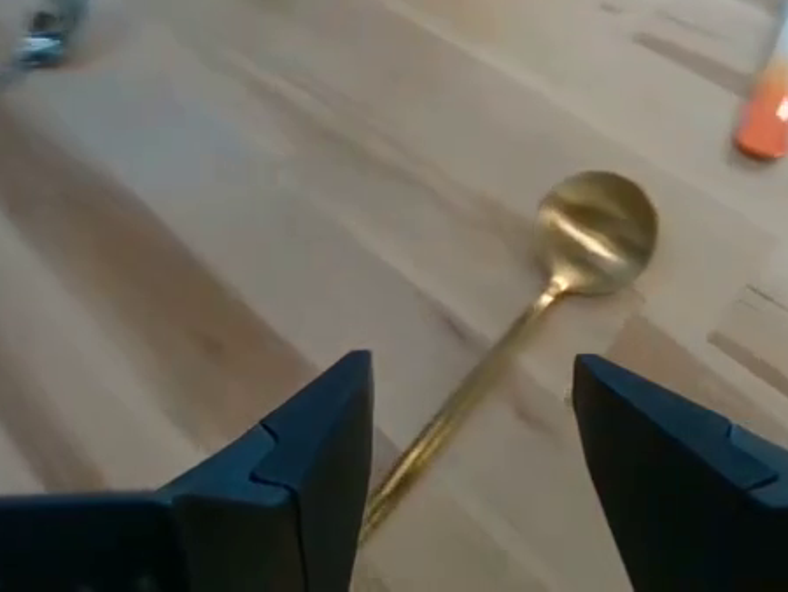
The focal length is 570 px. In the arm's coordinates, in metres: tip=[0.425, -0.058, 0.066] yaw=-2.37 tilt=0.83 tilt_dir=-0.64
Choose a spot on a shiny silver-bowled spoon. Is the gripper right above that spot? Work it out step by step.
Shiny silver-bowled spoon: at (60, 14)
Going straight down, the gripper lands at: (507, 439)
Gap right in the image ≈ -0.199 m
Gap up in the image ≈ 0.195 m
Image right, in the arm's axes = (cos(yaw), sin(yaw)) = (cos(-2.37), sin(-2.37)) = (-0.717, -0.697)
Image up, in the arm's axes = (-sin(yaw), cos(yaw)) = (0.697, -0.717)
Move = gap right · image right + gap up · image up = -0.199 · (-0.717, -0.697) + 0.195 · (0.697, -0.717) = (0.279, -0.001) m
New position = tip + move = (0.425, -0.058) + (0.279, -0.001) = (0.704, -0.059) m
Length of the move = √(0.279² + (-0.001)²) = 0.279 m
Lined up (within 0.02 m)? 0.279 ≥ 0.02, so no
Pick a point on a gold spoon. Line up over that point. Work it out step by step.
Gold spoon: at (596, 216)
Going straight down, the gripper lands at: (507, 439)
Gap right in the image ≈ 0.034 m
Gap up in the image ≈ 0.070 m
Image right, in the arm's axes = (cos(yaw), sin(yaw)) = (cos(-2.37), sin(-2.37)) = (-0.717, -0.697)
Image up, in the arm's axes = (-sin(yaw), cos(yaw)) = (0.697, -0.717)
Move = gap right · image right + gap up · image up = 0.034 · (-0.717, -0.697) + 0.070 · (0.697, -0.717) = (0.024, -0.074) m
New position = tip + move = (0.425, -0.058) + (0.024, -0.074) = (0.449, -0.132) m
Length of the move = √(0.024² + (-0.074)²) = 0.078 m
Lined up already (within 0.02 m)? 0.078 ≥ 0.02, so no
